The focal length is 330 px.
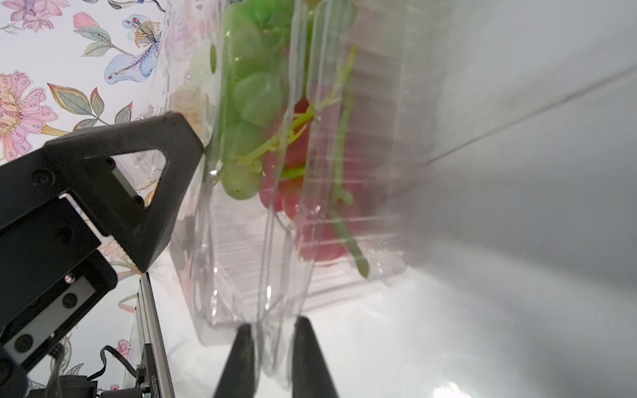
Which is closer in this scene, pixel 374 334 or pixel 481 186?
pixel 481 186

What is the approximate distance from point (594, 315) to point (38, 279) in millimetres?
166

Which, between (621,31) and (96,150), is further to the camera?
(96,150)

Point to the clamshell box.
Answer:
(316,285)

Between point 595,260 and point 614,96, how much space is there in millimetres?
35

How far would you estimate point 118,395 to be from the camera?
412mm

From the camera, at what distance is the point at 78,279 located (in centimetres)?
12.9

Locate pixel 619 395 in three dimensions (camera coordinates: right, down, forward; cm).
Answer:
(6.2, 3.8, 8.5)

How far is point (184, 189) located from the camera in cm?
11.0

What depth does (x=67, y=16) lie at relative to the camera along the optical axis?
51.8cm

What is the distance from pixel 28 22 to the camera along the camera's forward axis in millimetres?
487

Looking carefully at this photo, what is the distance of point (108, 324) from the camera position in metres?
0.680

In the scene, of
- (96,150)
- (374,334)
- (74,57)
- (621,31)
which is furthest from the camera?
(74,57)

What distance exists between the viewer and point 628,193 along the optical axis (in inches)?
3.25

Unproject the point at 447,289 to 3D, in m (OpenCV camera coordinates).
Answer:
(0.040, 0.026, 0.117)

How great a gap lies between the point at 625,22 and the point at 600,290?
56mm

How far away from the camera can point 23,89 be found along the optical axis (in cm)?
50.5

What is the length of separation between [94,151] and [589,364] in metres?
0.150
